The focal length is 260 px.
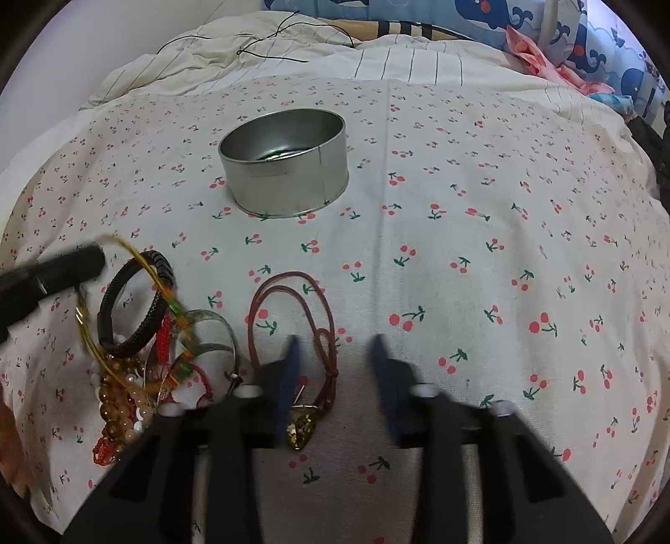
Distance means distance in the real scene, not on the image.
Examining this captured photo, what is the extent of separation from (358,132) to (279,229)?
150 millimetres

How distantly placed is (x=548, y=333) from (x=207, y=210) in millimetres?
245

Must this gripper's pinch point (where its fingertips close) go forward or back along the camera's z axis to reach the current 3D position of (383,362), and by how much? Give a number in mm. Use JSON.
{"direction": "back", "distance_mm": 34}

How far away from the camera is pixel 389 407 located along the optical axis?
0.07m

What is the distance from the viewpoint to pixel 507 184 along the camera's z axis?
165mm

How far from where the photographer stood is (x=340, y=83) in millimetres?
342

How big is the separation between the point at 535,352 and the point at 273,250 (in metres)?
0.16

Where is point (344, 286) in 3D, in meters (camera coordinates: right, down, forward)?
(0.005, 0.003, 0.138)

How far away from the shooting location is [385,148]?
21.2 cm

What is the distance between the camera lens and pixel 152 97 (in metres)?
0.38

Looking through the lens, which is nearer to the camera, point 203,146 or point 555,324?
point 555,324

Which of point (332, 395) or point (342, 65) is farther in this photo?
point (342, 65)

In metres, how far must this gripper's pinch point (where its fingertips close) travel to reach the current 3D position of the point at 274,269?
0.06

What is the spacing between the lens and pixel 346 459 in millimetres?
87

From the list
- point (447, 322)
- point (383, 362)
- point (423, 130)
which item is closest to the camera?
point (383, 362)

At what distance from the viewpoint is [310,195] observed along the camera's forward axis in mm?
169

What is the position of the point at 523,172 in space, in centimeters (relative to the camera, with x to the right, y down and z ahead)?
(17.6, -10.2, 17.9)

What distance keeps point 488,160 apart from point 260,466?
28.3 cm

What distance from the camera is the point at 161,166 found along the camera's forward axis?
232mm

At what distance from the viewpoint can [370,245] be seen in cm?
15.1

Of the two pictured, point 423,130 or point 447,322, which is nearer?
point 447,322

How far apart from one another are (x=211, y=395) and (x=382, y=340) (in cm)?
9.0

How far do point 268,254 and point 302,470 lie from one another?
0.12 meters

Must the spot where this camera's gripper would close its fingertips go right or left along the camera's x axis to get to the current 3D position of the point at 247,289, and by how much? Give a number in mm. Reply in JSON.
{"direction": "left", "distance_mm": 52}

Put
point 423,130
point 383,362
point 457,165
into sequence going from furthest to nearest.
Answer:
1. point 423,130
2. point 457,165
3. point 383,362

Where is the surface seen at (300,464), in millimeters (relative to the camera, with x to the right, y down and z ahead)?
(-15, 78, 88)

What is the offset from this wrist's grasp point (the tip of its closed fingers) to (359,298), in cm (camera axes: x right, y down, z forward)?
(1.1, -2.8, 0.4)
